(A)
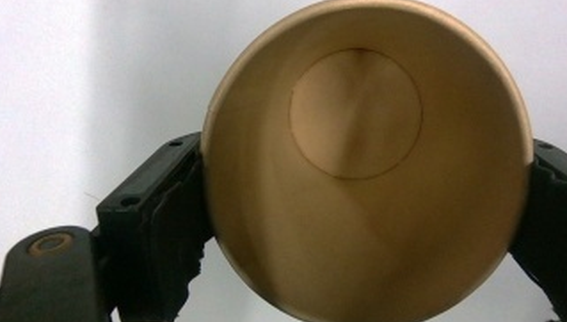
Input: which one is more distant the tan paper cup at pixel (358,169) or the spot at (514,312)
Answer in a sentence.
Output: Of the tan paper cup at pixel (358,169) and the spot at (514,312), the camera is farther from the spot at (514,312).
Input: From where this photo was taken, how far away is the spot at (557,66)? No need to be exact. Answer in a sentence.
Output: From the lens, the spot at (557,66) is about 17 cm away.
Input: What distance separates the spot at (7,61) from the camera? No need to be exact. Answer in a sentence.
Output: The scene depth at the spot at (7,61) is 21 cm.
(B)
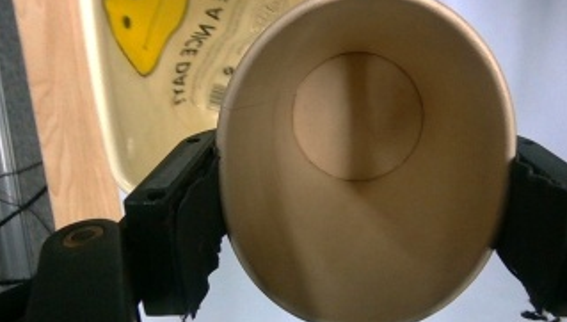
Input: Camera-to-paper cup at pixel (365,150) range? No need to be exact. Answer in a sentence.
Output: Measured from the camera, the paper cup at pixel (365,150) is 15 cm away.
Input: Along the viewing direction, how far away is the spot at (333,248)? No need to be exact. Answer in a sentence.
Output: The range from the camera to the spot at (333,248) is 10 cm.
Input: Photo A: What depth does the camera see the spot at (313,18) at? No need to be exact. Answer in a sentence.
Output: The spot at (313,18) is at a depth of 7 cm.
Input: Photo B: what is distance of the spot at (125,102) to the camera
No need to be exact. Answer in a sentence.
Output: From where the picture was taken, the spot at (125,102) is about 27 cm away.
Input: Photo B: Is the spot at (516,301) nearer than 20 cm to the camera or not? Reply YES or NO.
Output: NO
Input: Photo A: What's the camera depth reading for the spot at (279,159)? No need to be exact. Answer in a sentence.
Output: Measured from the camera, the spot at (279,159) is 13 cm away.
